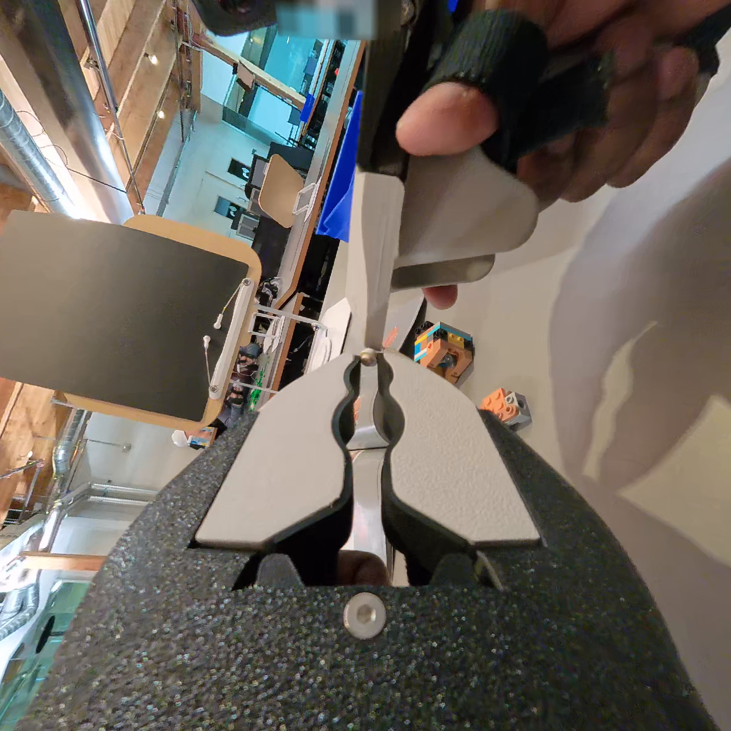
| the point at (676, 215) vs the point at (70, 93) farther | the point at (70, 93) |
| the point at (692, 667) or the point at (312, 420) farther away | the point at (692, 667) |
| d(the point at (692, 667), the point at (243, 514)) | 0.166 m |
